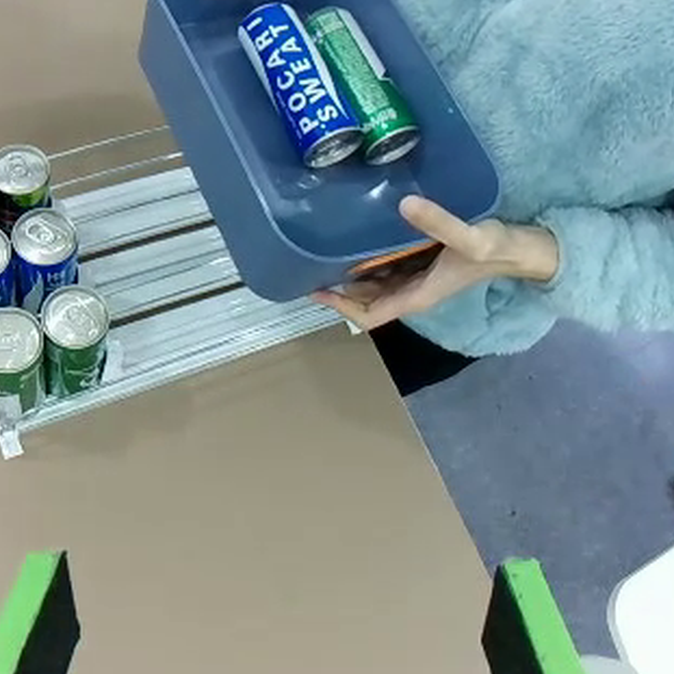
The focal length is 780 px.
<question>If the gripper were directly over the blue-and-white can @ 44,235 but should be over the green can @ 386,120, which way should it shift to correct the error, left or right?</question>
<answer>right</answer>
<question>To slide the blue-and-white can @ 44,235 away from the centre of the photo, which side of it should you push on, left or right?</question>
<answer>right</answer>
